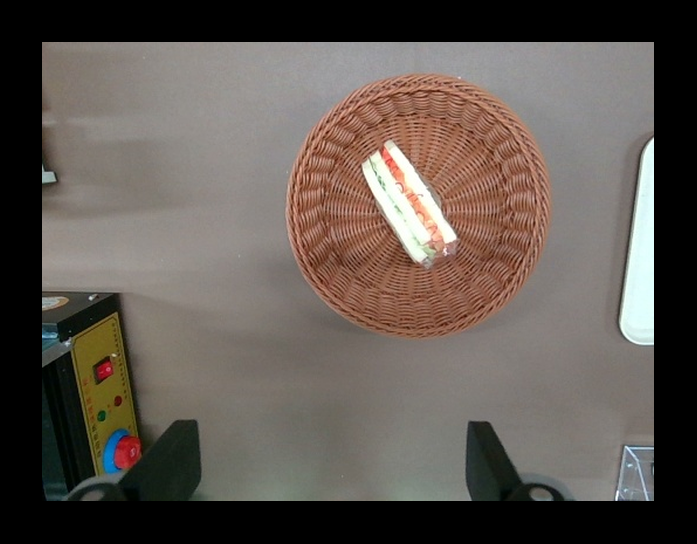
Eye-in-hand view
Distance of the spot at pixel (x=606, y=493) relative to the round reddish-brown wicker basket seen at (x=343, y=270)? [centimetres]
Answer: About 50.3 cm.
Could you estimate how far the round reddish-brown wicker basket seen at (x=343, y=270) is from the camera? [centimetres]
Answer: About 56.7 cm.
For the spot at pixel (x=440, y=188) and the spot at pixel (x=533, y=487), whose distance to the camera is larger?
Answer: The spot at pixel (x=440, y=188).
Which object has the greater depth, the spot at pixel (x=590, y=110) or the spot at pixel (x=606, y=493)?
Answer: The spot at pixel (x=606, y=493).
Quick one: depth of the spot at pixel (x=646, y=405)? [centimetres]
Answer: About 58.9 cm.
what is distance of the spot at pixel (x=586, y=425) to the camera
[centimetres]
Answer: About 60.6 cm.
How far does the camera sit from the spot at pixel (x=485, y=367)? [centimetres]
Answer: About 59.9 cm.
